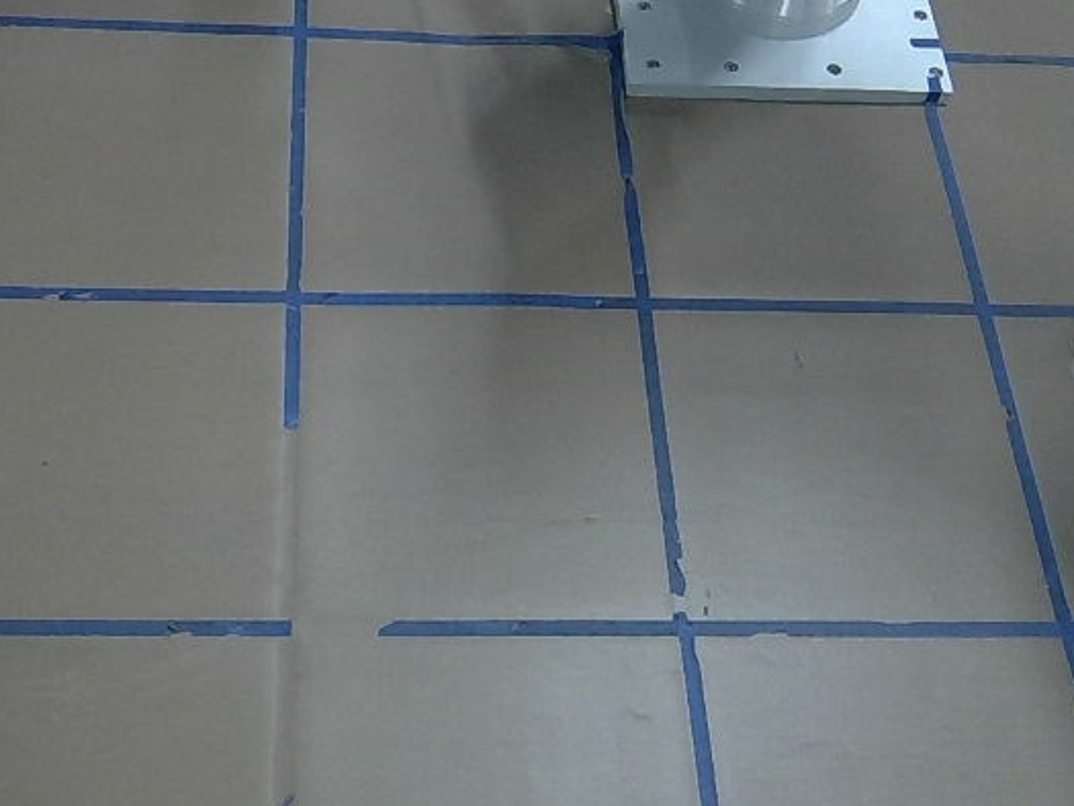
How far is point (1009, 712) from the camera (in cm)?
84.9
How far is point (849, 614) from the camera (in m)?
0.87
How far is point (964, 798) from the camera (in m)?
0.82
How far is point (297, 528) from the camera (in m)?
0.88
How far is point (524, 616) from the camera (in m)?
0.86
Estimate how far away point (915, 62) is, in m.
1.09
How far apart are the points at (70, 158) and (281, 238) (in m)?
0.17
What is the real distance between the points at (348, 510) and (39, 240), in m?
0.30
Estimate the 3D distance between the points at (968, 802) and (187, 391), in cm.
53.8
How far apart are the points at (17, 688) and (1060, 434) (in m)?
0.69
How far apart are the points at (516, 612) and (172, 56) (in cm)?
50.7
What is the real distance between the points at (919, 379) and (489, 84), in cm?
38.0
